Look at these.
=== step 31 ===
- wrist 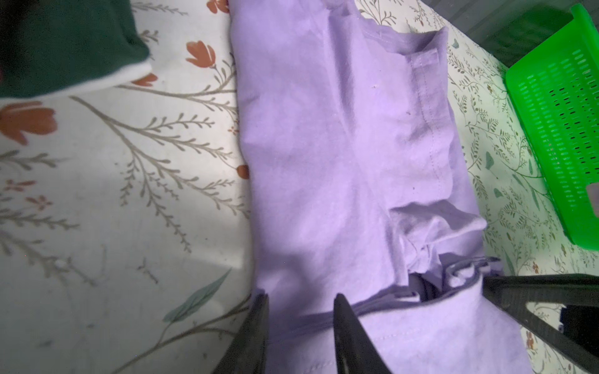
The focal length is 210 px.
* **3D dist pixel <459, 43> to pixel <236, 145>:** 38cm
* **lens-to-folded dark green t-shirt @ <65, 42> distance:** 6cm
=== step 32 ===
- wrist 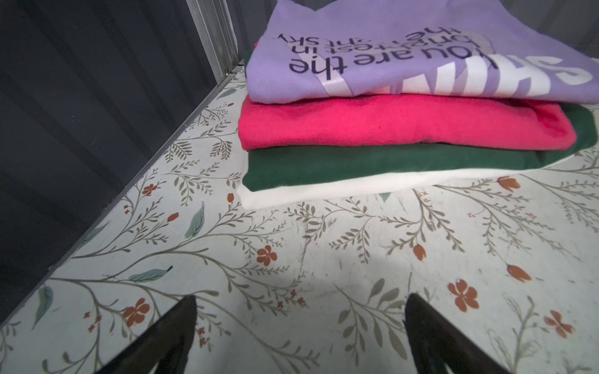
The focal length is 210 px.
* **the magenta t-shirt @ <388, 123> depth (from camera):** 13cm
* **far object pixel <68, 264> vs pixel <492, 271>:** Pixel <68, 264>
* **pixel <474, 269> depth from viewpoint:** 14cm
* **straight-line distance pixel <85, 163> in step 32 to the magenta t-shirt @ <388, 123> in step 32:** 31cm
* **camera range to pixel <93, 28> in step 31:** 6cm
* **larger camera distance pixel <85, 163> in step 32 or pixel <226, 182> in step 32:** Pixel <85, 163> in step 32
